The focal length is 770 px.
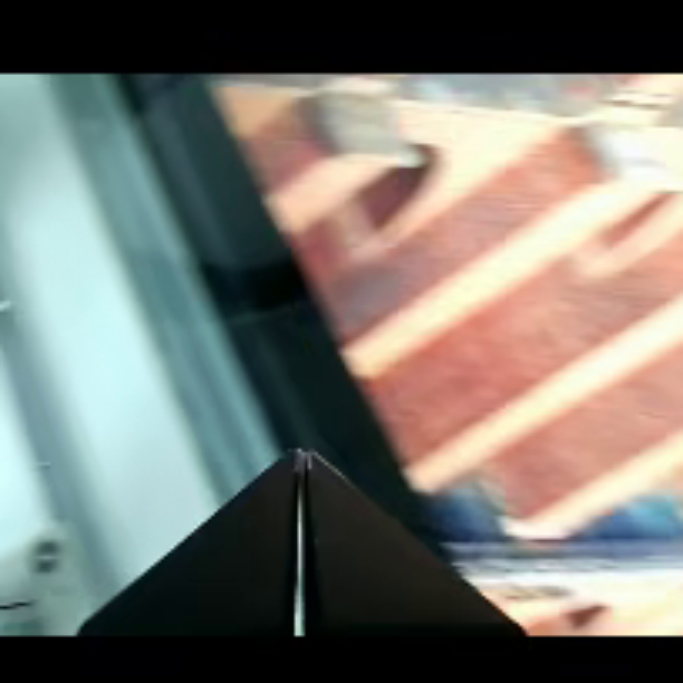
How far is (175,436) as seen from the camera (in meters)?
0.423

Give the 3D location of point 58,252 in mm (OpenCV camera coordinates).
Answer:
(-187, -59, 503)

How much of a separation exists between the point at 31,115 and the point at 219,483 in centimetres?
33.7

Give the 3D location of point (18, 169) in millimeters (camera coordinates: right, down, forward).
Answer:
(-236, -126, 560)

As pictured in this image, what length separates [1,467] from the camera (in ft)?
1.506

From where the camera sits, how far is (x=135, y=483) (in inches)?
16.82

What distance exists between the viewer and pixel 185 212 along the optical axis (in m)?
0.470

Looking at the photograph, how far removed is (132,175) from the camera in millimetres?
502

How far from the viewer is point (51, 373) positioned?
0.468 metres

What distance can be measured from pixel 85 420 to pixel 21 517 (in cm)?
7.0

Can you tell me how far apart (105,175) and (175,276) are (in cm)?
10.9

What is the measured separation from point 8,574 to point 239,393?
0.583ft

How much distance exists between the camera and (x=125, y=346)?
44.9cm

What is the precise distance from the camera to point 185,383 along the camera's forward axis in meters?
0.428

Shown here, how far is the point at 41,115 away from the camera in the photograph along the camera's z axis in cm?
56.7

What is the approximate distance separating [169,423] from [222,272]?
0.302 ft

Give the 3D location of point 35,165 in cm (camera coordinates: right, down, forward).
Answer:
(-22.2, -12.8, 55.6)

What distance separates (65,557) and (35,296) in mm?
172
